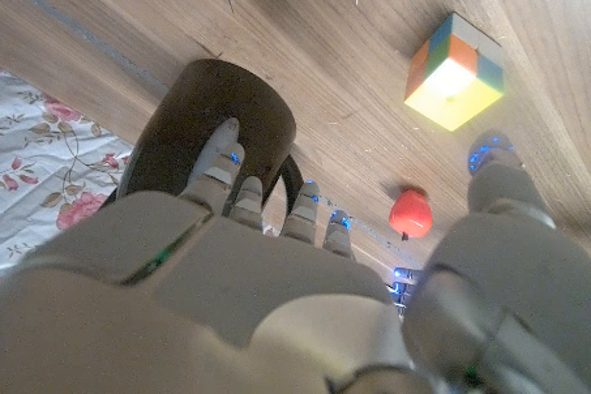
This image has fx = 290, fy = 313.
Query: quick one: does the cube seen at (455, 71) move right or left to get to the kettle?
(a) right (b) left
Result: b
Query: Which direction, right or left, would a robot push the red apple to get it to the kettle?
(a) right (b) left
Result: b
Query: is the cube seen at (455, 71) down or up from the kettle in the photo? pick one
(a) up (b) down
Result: a
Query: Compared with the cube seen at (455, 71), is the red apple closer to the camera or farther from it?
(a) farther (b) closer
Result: a
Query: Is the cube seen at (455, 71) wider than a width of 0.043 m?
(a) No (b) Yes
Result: b
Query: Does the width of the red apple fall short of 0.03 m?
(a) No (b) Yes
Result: a
